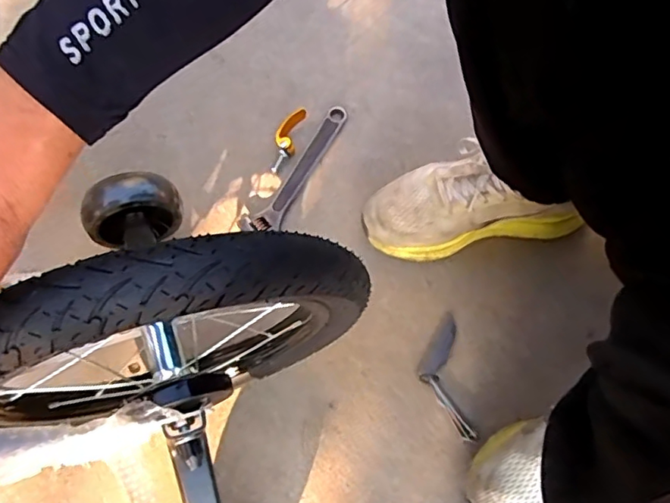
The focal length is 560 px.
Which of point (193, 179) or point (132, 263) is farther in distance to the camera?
point (193, 179)

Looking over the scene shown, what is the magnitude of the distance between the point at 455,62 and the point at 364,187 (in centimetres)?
22.5

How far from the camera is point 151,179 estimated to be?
23.10 inches

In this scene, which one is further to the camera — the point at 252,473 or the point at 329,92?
the point at 329,92

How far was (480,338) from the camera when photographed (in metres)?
0.627

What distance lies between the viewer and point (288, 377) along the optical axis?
23.97 inches

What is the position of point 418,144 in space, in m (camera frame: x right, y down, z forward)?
(0.106, -0.136, 0.711)

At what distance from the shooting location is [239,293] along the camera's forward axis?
317 mm

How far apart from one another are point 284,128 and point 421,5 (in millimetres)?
290

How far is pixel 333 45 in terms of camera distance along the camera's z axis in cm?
78.2

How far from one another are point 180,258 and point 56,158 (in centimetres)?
7.7

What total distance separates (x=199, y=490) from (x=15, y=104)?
0.345m

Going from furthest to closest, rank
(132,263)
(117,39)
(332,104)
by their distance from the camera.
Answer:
(332,104) > (132,263) > (117,39)

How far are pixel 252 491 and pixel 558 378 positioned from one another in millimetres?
342

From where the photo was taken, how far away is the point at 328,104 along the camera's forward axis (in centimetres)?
73.3

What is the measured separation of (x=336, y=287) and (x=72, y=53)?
20.6 centimetres

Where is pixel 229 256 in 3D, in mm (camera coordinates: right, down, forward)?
(-59, 3, 312)

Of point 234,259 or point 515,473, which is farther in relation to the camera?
point 515,473

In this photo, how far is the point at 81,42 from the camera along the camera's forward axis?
0.256m

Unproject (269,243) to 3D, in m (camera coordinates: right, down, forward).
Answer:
(-0.039, -0.005, 0.335)

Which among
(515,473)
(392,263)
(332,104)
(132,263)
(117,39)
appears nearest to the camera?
(117,39)

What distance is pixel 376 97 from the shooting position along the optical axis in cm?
73.7

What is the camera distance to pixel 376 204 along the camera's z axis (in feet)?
2.091
